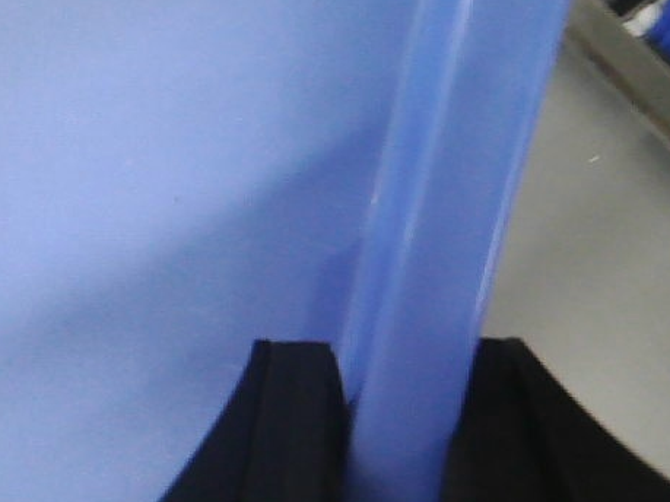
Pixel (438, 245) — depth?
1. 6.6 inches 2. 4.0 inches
2.
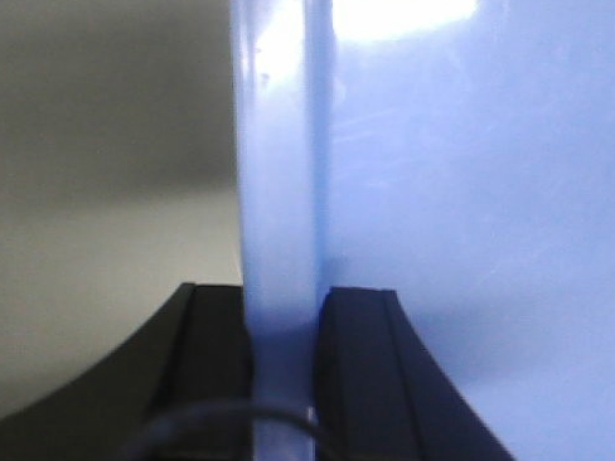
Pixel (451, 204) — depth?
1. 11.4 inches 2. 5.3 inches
2.
